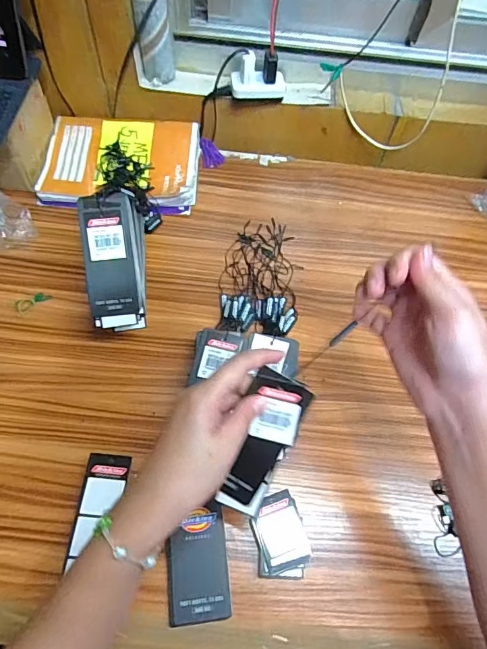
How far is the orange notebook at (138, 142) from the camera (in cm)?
60.5
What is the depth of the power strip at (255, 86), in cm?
58.0
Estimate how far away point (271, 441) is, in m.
0.340
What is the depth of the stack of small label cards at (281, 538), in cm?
39.4
